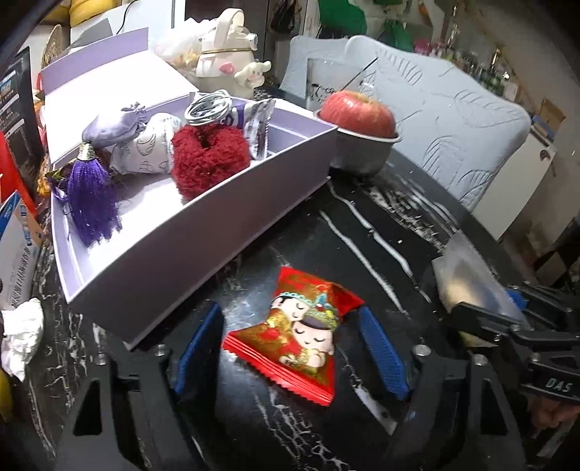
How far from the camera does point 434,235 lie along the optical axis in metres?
0.18

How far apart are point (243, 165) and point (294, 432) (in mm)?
173

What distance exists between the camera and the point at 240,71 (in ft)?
0.80

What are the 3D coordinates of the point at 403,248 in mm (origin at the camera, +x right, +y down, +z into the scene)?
(95, 3, 168)

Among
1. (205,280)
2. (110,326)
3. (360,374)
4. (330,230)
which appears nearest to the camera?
(110,326)

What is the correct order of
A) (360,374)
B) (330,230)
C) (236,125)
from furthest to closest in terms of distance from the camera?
1. (236,125)
2. (330,230)
3. (360,374)

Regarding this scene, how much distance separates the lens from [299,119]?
19.0cm

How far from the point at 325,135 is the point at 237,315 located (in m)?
0.15

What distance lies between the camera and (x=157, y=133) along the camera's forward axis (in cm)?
16.2

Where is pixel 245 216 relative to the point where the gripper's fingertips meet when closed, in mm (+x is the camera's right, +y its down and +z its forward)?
(-26, -52, 4)

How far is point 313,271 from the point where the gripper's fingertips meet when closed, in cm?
2.9

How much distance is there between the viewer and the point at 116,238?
14.2 centimetres

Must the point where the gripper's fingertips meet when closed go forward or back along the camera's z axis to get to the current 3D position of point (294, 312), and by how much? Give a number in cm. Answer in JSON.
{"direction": "back", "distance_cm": 1.9}

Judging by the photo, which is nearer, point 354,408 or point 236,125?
point 354,408

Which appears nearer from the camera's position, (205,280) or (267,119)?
(205,280)

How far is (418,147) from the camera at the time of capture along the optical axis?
346mm

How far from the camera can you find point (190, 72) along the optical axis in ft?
0.86

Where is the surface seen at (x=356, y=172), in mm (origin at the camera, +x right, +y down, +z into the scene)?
(70, -75, 214)

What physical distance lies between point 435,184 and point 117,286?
34.1 cm

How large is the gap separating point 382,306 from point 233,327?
3.73 inches

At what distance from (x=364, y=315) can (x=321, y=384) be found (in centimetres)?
4.2

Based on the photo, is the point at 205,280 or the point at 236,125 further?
the point at 236,125

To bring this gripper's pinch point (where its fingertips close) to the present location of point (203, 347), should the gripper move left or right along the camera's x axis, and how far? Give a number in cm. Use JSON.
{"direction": "left", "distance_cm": 3.6}

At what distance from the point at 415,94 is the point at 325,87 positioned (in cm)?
24.4

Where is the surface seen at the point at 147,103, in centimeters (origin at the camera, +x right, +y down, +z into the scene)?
(-18.2, -18.3, 20.1)

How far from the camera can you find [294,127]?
199 mm

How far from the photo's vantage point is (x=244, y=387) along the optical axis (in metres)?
0.10
